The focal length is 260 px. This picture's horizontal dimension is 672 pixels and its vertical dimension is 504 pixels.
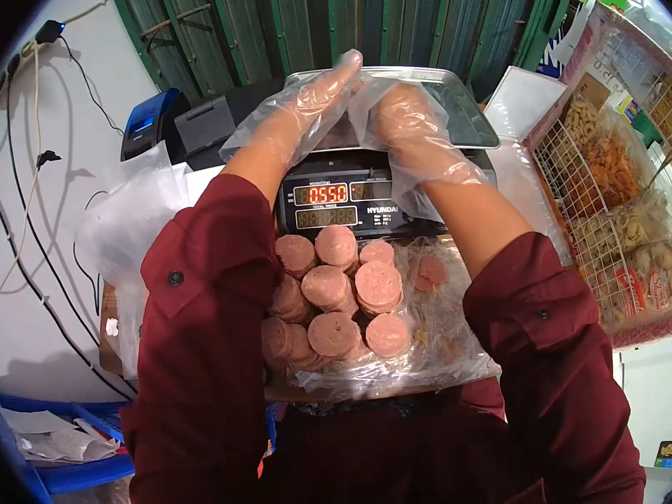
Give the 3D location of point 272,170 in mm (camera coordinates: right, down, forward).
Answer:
(-57, -72, 218)

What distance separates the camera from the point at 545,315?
0.409ft

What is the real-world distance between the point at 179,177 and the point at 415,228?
1.100ft

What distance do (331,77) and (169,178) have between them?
0.201 meters

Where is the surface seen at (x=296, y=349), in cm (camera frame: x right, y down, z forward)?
(-4.1, 9.7, 24.5)

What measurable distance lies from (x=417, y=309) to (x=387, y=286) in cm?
12.2

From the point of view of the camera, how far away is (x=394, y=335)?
0.251 metres

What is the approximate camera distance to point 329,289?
248 mm

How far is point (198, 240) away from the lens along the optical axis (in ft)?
0.534

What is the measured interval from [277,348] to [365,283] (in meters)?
0.107

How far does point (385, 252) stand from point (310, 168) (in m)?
0.152

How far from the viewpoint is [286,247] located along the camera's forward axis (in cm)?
27.0

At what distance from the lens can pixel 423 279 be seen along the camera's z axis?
348mm

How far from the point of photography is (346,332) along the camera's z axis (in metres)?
0.233

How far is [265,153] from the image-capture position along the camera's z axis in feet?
0.712

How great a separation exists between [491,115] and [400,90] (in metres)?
0.400

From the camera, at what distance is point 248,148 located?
0.217 metres

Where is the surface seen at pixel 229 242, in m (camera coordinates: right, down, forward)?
(-0.075, -0.007, 0.172)
